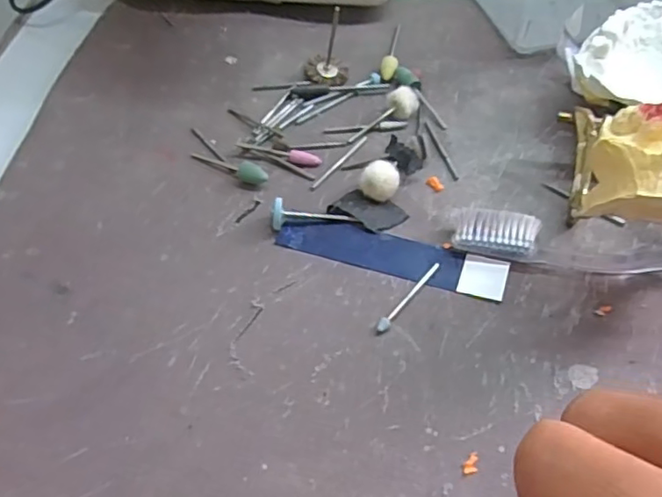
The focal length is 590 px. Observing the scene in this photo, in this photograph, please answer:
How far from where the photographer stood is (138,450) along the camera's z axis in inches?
8.52

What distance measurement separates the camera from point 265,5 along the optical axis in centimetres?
38.4

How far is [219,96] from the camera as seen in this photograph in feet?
1.092

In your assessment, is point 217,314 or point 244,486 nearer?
point 244,486

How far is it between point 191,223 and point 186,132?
6.3 cm

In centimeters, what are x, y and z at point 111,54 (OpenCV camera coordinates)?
(-13.3, -11.8, 36.2)

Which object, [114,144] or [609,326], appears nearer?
[609,326]

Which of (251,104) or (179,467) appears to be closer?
(179,467)

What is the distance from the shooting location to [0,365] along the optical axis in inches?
9.48

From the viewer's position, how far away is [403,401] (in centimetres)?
22.3

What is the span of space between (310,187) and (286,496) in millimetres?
145

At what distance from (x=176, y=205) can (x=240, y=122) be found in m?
0.063

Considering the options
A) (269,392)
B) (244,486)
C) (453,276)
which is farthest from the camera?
(453,276)

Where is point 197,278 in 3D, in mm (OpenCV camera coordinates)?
(-58, 13, 260)

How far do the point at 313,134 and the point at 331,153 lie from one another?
0.018 metres

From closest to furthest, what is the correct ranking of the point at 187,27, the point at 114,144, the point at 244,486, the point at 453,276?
the point at 244,486, the point at 453,276, the point at 114,144, the point at 187,27

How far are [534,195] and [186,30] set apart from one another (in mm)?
234

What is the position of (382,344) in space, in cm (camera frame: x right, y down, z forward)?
(2.1, 3.9, 23.8)

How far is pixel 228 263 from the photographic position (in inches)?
10.44

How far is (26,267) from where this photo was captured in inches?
10.54

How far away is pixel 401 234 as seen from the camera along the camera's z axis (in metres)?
0.270

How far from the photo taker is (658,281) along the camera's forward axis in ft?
0.820

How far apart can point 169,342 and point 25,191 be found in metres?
0.118
